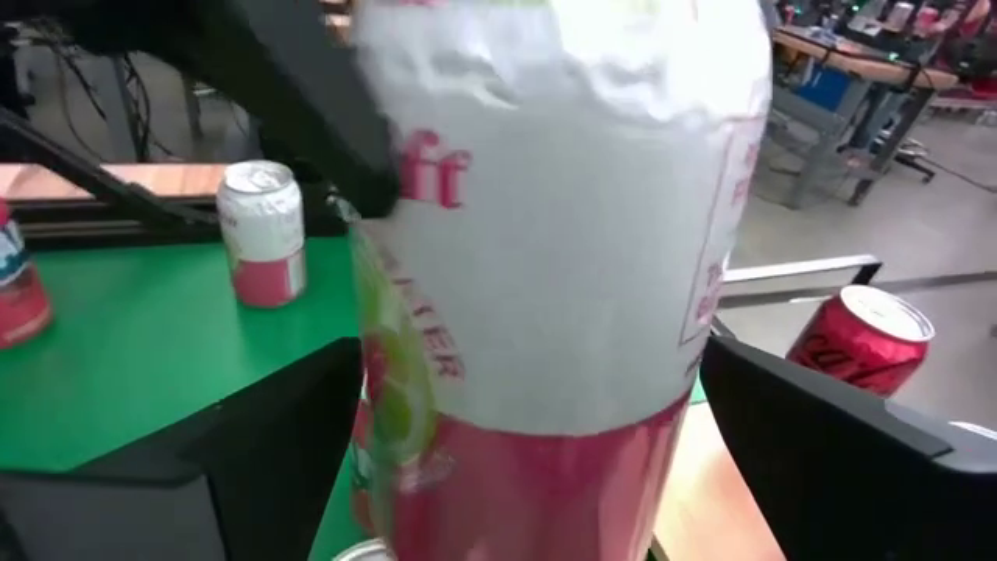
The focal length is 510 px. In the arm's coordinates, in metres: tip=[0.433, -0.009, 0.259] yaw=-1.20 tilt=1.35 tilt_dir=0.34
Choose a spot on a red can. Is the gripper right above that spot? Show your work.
Red can: at (866, 335)
Going straight down, the gripper lands: below the picture
Gap right in the picture ≈ 0.234 m
Gap up in the picture ≈ 0.160 m
Picture right, in the arm's axes = (cos(yaw), sin(yaw)) = (cos(-1.20), sin(-1.20)) = (0.362, -0.932)
Picture up, in the arm's axes = (-sin(yaw), cos(yaw)) = (0.932, 0.362)
Move = gap right × picture right + gap up × picture up = 0.234 × (0.362, -0.932) + 0.160 × (0.932, 0.362) = (0.234, -0.160) m
New position = tip + move = (0.433, -0.009) + (0.234, -0.160) = (0.667, -0.169) m
Distance to move = √(0.234² + (-0.160)²) = 0.283 m
Lined up (within 0.02 m)? 0.283 ≥ 0.02, so no
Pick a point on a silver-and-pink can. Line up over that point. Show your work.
Silver-and-pink can: at (260, 217)
Going straight down, the gripper lands: below the picture
Gap right in the picture ≈ -0.184 m
Gap up in the picture ≈ 0.285 m
Picture right, in the arm's axes = (cos(yaw), sin(yaw)) = (cos(-1.20), sin(-1.20)) = (0.362, -0.932)
Picture up, in the arm's axes = (-sin(yaw), cos(yaw)) = (0.932, 0.362)
Move = gap right × picture right + gap up × picture up = -0.184 × (0.362, -0.932) + 0.285 × (0.932, 0.362) = (0.199, 0.275) m
New position = tip + move = (0.433, -0.009) + (0.199, 0.275) = (0.632, 0.266) m
Distance to move = √(0.199² + 0.275²) = 0.339 m
Lined up to begin with (within 0.02 m)? 0.339 ≥ 0.02, so no
